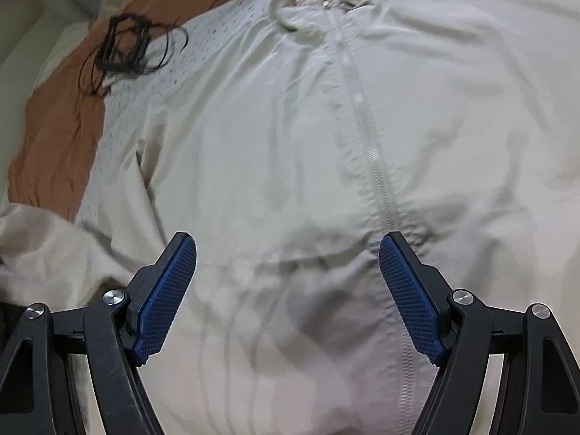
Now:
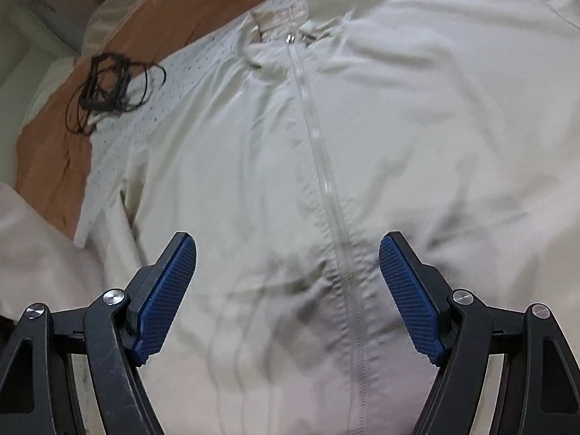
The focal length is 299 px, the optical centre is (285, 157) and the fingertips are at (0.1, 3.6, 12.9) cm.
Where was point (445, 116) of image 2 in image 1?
[494, 90]
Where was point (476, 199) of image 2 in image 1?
[528, 176]
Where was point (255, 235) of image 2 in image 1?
[289, 201]
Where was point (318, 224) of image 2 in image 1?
[362, 192]
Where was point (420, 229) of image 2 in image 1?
[471, 203]
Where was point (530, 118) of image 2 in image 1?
[576, 102]
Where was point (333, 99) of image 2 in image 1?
[376, 65]
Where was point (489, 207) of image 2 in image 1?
[540, 185]
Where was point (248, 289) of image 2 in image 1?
[279, 260]
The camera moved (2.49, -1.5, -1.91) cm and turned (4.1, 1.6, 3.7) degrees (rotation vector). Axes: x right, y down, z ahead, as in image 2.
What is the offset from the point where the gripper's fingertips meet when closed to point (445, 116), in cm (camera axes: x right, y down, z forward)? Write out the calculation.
Same point in image 1: (494, 90)
Lens distortion: too large to triangulate
Estimated depth ≈ 21.1 cm
Right of the camera ≈ 12.6 cm
Down from the camera ≈ -3.2 cm
From the fingertips = (right, down, depth) - fingertips = (12.6, -3.2, 21.1) - (0.1, 3.6, 12.9) = (12.5, -6.8, 8.2) cm
Would the fingertips close on that exact spot? no
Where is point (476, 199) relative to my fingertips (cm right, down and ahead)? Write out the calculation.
Same point in image 1: (528, 176)
Lens distortion: too large to triangulate
Estimated depth ≈ 16.5 cm
Right of the camera ≈ 12.5 cm
Down from the camera ≈ 2.8 cm
From the fingertips = (right, down, depth) - fingertips = (12.5, 2.8, 16.5) - (0.1, 3.6, 12.9) = (12.4, -0.8, 3.6) cm
Would the fingertips close on that exact spot? no
